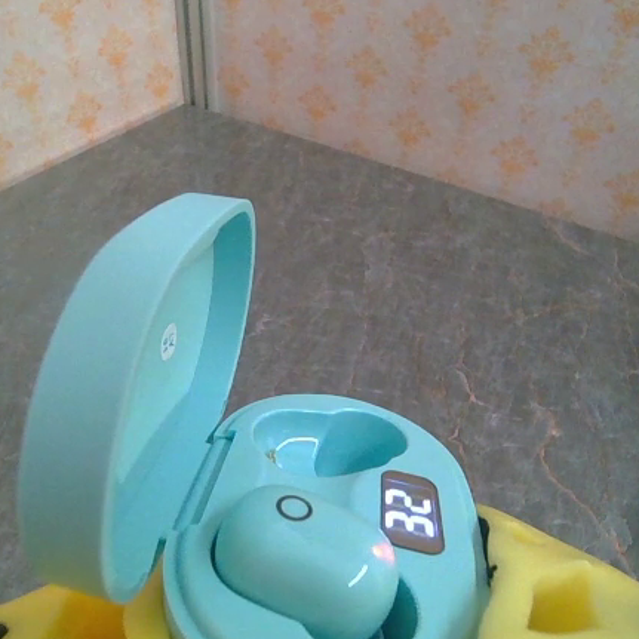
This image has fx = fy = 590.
object length the seated earbud at <295, 553> ... 2.2 cm
the blue charging case at <101, 393> camera range ... 5.9 cm
spatial distance the seated earbud at <295, 553> to the blue charging case at <101, 393> ... 2.9 cm
